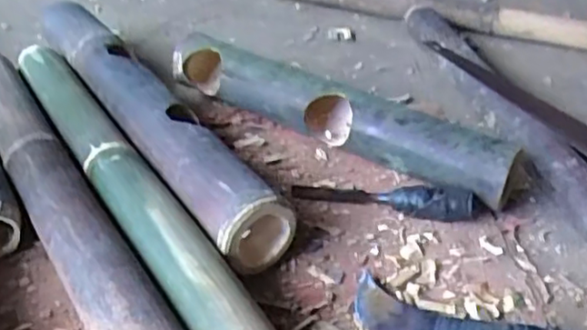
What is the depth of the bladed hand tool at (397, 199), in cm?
73.2
